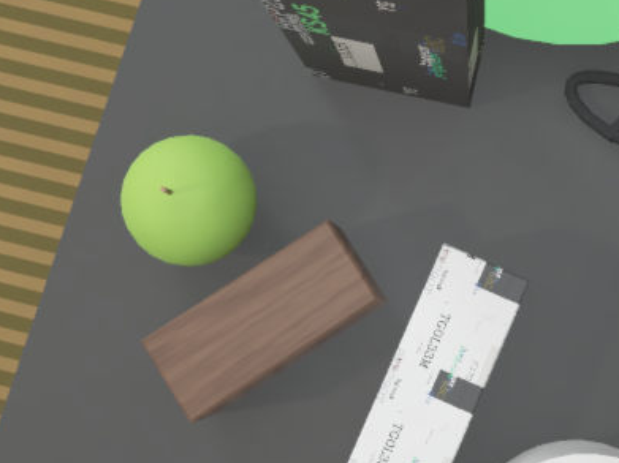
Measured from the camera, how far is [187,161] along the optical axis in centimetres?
43.4

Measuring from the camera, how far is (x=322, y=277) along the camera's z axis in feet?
1.408

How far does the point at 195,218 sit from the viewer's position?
1.414 feet

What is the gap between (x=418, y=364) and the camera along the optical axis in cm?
41.9

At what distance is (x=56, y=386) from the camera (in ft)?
1.619

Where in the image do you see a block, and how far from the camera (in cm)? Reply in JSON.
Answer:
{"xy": [263, 321], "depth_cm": 43.2}

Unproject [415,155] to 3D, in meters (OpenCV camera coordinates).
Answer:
(0.055, -0.039, 0.472)

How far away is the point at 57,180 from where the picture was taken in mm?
1170

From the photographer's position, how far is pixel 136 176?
1.444ft

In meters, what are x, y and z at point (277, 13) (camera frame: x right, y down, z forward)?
(-0.013, -0.091, 0.387)

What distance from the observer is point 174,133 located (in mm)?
496
